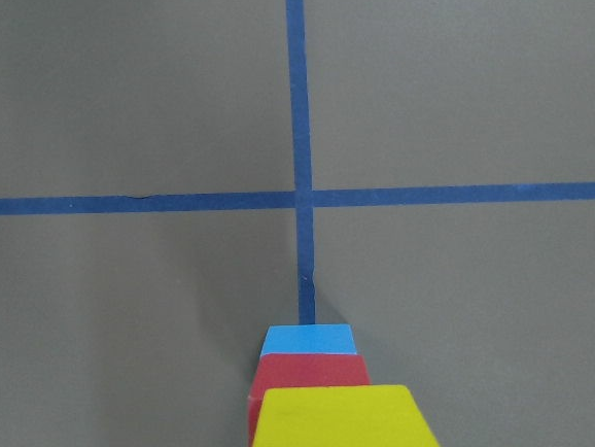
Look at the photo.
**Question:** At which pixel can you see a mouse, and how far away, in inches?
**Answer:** can't see any mouse

**Question:** The point at column 410, row 378 or the yellow block, which one's closer?
**Answer:** the yellow block

**Question:** Calculate the distance from the point at column 236, row 307 to the red block @ column 309, row 369.
**Answer:** roughly 3.2 inches

